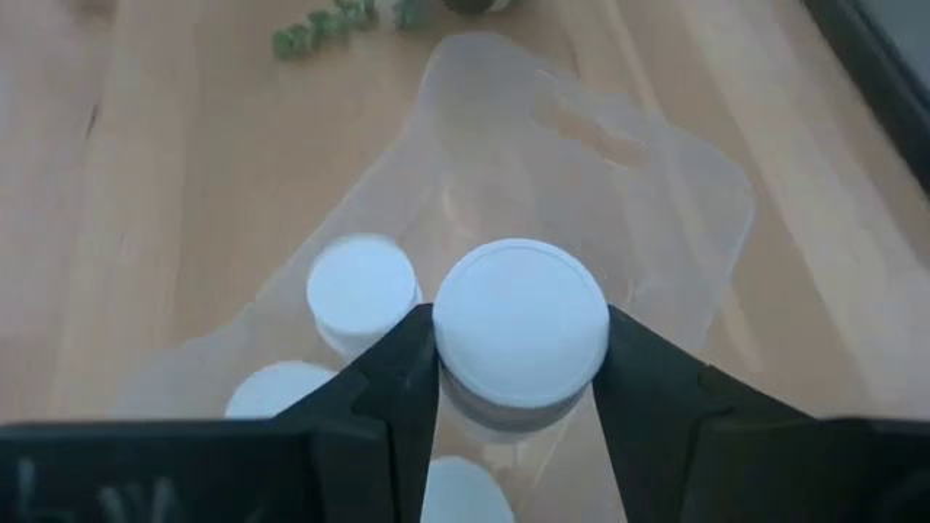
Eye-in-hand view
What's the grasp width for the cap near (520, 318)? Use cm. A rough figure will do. 4 centimetres
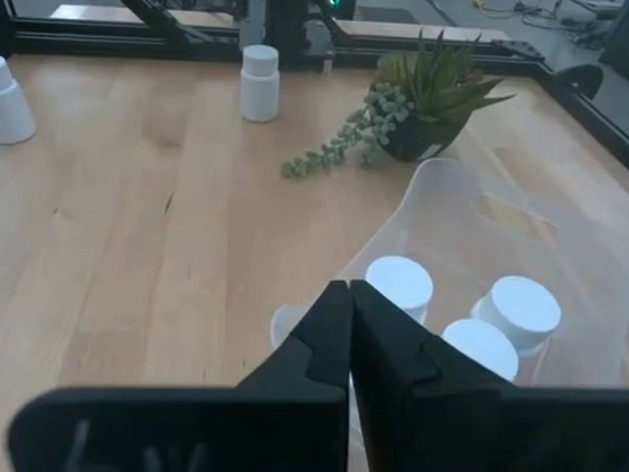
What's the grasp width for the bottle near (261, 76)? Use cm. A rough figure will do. 4 centimetres
